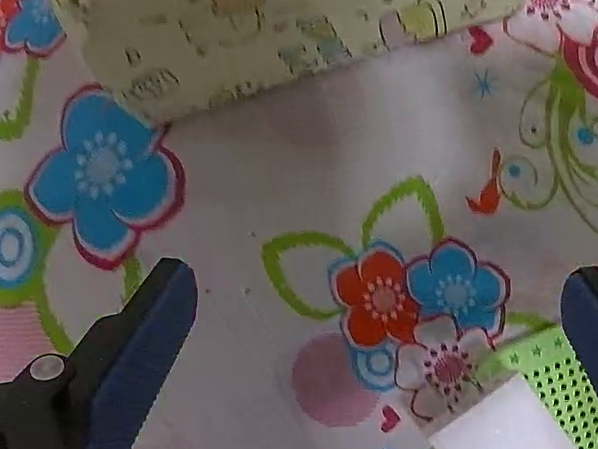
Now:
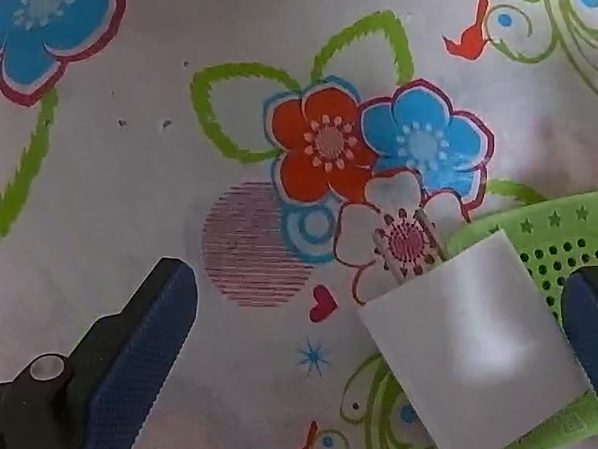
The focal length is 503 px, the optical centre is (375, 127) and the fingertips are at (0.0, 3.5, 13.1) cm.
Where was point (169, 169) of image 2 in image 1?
[256, 329]
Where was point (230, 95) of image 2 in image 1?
[298, 263]
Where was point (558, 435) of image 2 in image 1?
out of view
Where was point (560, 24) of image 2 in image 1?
[561, 166]
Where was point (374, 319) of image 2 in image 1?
[427, 426]
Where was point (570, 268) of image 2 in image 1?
[571, 376]
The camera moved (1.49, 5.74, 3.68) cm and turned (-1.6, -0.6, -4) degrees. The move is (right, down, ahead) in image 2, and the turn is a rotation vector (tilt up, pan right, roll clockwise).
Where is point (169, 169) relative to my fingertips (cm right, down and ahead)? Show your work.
Match in image 1: (256, 329)
Lens distortion: too large to triangulate
Estimated depth ~ 15.0 cm
Right of the camera ~ -6.6 cm
Down from the camera ~ 1.3 cm
Offset = (right, down, depth) - fingertips = (-6.6, 1.3, 15.0) - (0.0, 3.5, 13.1) = (-6.6, -2.2, 1.9) cm
Would closing now pinch that exact spot? no
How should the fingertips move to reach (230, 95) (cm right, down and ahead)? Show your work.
Match in image 1: (298, 263)
Lens distortion: small
Without the rotation = (298, 263) rotated by (1.6, 0.6, 4) degrees = (295, 242)
Shift in y = 242 - 95 = 147 px
Pixels from centre = 242 - 127 = 115 px
Depth = (focal length * move down - pixels from centre * move ahead) / shift = (503 * 5.74 - 115 * 3.68) / 147 = (2887.22 - 423.2) / 147 = 2464.02 / 147 = 16.8 cm
Right of the camera ~ -5.0 cm
Down from the camera ~ -1.1 cm
Offset = (right, down, depth) - fingertips = (-5.0, -1.1, 16.8) - (0.0, 3.5, 13.1) = (-5.0, -4.6, 3.7) cm
Would closing now pinch that exact spot? no
